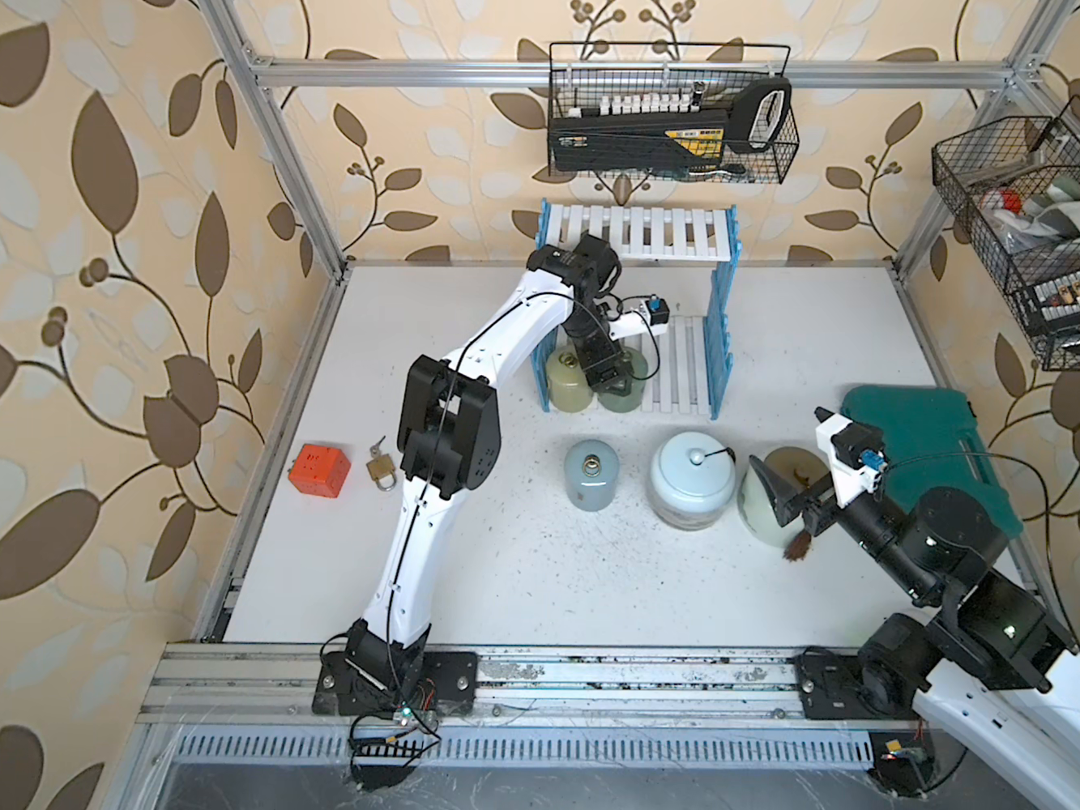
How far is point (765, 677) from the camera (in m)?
0.762
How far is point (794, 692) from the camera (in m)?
0.760
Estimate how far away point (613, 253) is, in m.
0.834
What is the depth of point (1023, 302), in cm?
73.9
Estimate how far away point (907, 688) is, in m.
0.636
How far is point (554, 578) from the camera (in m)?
0.845
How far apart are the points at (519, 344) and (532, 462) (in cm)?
38.1
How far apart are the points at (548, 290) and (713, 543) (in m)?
0.466
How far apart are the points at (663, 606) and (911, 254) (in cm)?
85.9
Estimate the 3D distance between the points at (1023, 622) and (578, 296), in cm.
52.3
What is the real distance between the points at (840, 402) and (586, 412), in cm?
43.4
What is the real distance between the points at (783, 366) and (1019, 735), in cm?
59.7
